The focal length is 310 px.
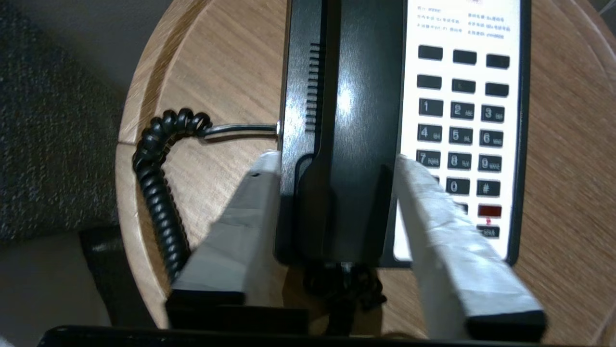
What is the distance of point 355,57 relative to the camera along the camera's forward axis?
0.15 m

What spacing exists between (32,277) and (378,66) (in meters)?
0.37

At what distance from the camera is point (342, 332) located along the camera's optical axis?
19.0cm

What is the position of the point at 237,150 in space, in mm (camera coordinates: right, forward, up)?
(-49, 211, 18)

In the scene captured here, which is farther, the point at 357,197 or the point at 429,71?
the point at 429,71

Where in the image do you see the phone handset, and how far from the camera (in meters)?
(358, 144), 0.147 meters

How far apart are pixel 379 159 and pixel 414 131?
4.9 centimetres

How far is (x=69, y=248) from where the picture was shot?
376mm

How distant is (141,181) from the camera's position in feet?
0.61

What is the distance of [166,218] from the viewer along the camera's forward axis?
18.5 centimetres

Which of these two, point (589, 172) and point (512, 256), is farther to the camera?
point (589, 172)

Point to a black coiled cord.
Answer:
(159, 193)

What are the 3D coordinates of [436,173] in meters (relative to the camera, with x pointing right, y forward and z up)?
(0.077, 0.187, 0.002)

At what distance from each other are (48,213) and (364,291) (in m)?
0.33

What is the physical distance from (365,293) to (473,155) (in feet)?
0.35

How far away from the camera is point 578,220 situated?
24.6 cm

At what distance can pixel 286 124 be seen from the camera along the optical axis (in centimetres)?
17.1

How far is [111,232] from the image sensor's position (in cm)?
47.8

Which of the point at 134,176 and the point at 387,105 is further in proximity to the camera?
the point at 134,176

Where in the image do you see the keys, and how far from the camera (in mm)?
[462,135], 187 mm
